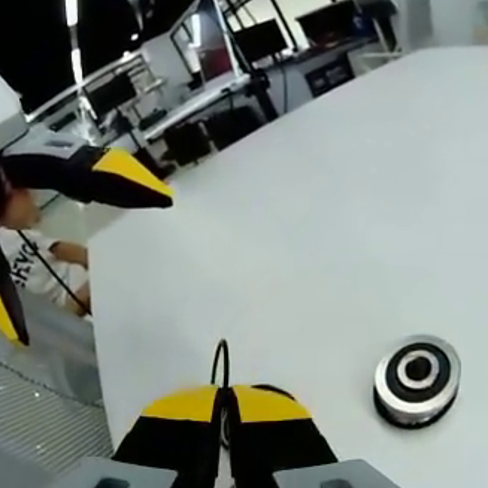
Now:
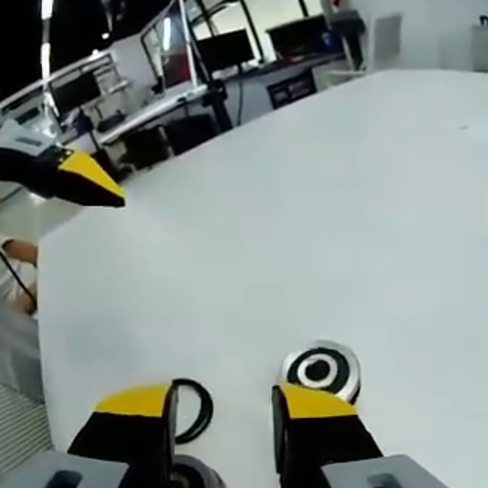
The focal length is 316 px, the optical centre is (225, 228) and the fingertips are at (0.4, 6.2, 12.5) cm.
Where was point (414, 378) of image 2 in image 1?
out of view
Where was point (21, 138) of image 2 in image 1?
[51, 141]
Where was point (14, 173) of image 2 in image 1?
[46, 180]
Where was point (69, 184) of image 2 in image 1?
[107, 185]
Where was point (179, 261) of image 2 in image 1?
[240, 258]
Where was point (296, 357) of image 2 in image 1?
[393, 354]
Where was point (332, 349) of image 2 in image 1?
[432, 345]
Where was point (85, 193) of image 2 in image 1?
[127, 194]
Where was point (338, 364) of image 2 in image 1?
[439, 362]
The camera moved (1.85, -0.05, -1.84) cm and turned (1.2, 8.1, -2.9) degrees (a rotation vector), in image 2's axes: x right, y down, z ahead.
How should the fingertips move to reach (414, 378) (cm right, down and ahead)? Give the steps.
Match in image 1: out of view, so can't triangulate
Depth ~ 13.2 cm
Right of the camera ~ 10.0 cm
Down from the camera ~ 7.9 cm
From the fingertips = (right, down, depth) - fingertips = (10.0, 7.9, 13.2) - (0.4, 6.2, 12.5) = (9.6, 1.7, 0.7) cm
Is that point where the fingertips would close? no
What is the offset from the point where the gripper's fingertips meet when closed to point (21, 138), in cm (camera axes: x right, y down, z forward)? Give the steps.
Match in image 1: (51, 141)
Lens distortion: too large to triangulate
Depth ~ 18.0 cm
Right of the camera ~ -14.1 cm
Down from the camera ~ -6.3 cm
From the fingertips = (right, down, depth) - fingertips = (-14.1, -6.3, 18.0) - (0.4, 6.2, 12.5) = (-14.5, -12.5, 5.5) cm
Is that point where the fingertips would close? no
